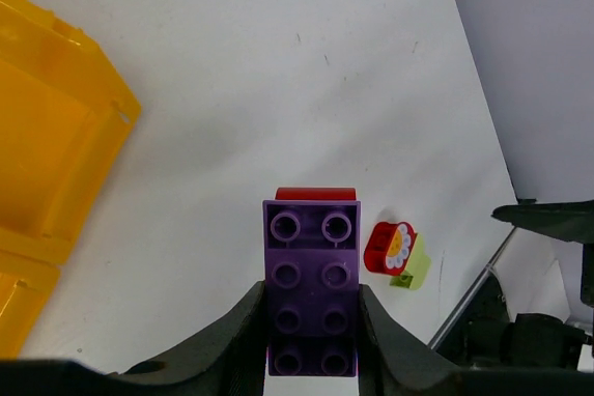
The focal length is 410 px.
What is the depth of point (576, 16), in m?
0.510
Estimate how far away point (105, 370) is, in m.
0.296
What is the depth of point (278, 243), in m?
0.134
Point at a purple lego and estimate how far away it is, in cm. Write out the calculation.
Pixel: (312, 235)
Edge pixels: (311, 200), (311, 374)
Size in the image = 374 - 200 = 174 px
Real size ~ 5.8 cm
Depth = focal length * real size / size in the image = 410 * 5.8 / 174 = 13.7 cm
